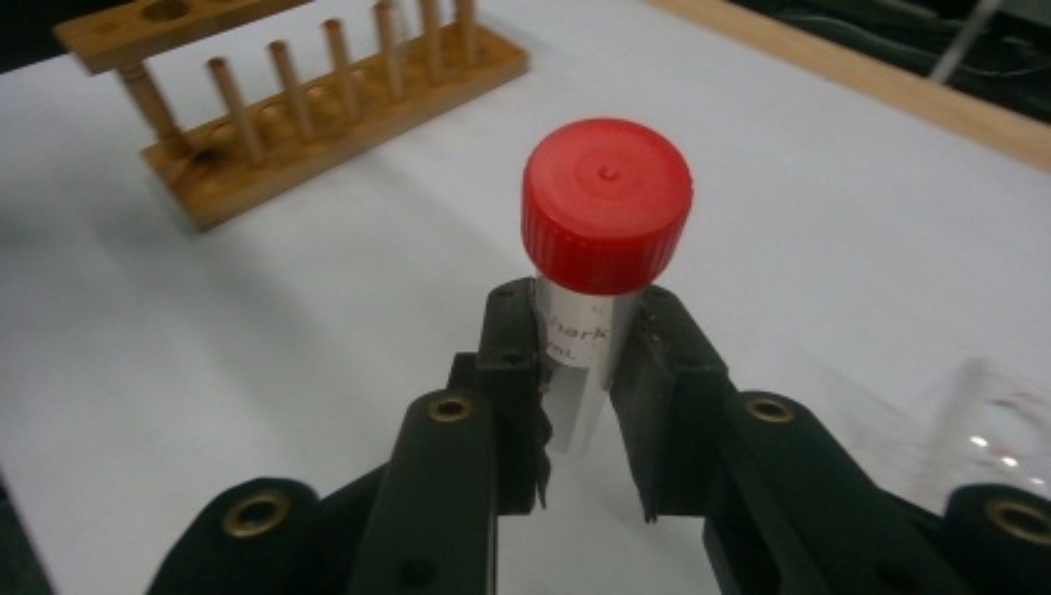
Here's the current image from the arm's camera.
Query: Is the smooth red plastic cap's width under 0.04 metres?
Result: Yes.
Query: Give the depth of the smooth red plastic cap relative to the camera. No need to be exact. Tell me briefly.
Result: It's 0.06 metres away.
